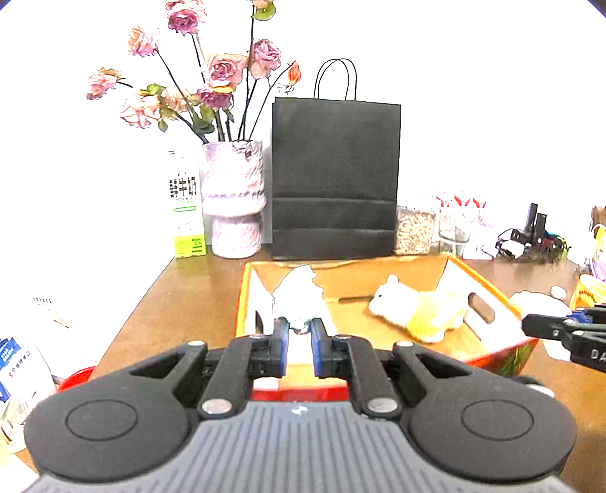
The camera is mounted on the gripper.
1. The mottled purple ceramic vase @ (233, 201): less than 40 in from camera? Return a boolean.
true
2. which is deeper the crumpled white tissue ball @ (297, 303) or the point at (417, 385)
crumpled white tissue ball @ (297, 303)
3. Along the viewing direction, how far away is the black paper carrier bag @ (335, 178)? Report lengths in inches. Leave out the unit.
21.2
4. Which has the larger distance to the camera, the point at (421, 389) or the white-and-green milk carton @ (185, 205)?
white-and-green milk carton @ (185, 205)
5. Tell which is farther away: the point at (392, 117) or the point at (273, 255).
point at (273, 255)
